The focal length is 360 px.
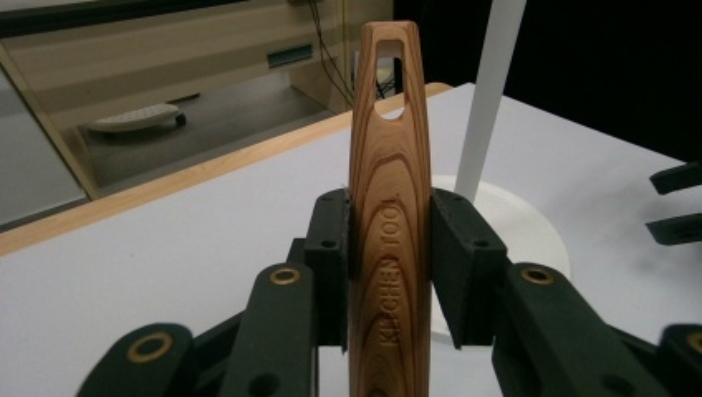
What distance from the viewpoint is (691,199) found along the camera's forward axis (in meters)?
0.402

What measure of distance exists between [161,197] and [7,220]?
1.163 meters

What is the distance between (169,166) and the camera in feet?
5.089

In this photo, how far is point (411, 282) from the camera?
0.093 metres

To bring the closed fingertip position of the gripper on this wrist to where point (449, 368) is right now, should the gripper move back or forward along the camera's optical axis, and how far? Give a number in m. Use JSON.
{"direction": "forward", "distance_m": 0.150}

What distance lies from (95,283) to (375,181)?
0.345 meters

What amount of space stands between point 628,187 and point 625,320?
0.648ft

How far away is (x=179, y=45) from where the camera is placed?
125.9 centimetres

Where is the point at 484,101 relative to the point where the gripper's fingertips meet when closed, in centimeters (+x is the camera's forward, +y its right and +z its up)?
(14.2, 8.5, 7.7)

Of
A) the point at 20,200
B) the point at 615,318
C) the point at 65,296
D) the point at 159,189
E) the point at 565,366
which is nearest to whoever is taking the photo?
the point at 565,366

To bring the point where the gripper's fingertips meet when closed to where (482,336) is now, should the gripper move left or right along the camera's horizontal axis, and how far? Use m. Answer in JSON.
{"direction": "right", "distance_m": 0.020}

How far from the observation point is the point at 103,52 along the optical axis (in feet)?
3.746

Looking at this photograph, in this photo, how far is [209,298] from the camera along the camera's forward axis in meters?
0.313

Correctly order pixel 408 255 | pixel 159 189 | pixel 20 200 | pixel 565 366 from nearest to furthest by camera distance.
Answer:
pixel 565 366 < pixel 408 255 < pixel 159 189 < pixel 20 200

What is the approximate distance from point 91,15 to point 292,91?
1326mm

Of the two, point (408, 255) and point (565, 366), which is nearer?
point (565, 366)

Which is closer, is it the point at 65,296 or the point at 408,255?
the point at 408,255

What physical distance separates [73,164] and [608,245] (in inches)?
57.90

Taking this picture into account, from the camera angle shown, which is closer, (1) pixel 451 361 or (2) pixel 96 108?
(1) pixel 451 361

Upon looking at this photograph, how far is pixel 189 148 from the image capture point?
1.657m

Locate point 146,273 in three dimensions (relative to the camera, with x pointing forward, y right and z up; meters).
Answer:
(0.336, -0.193, -0.071)

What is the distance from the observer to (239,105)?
77.99 inches

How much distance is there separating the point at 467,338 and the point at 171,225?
0.377 m

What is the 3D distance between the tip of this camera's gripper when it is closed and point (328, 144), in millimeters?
406

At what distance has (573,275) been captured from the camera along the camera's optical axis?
0.328 m

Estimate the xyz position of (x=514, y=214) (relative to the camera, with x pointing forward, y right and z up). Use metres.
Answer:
(0.381, 0.173, -0.016)

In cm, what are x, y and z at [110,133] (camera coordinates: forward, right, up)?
(175.7, -118.8, 32.4)
